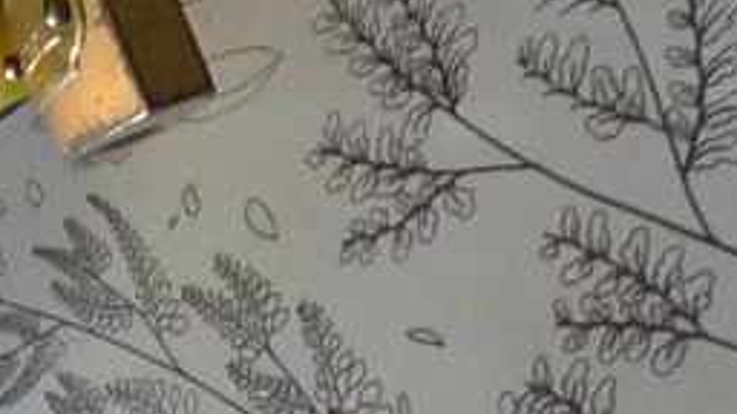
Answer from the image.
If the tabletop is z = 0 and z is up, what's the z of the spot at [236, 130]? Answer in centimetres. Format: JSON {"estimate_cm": 0.0}
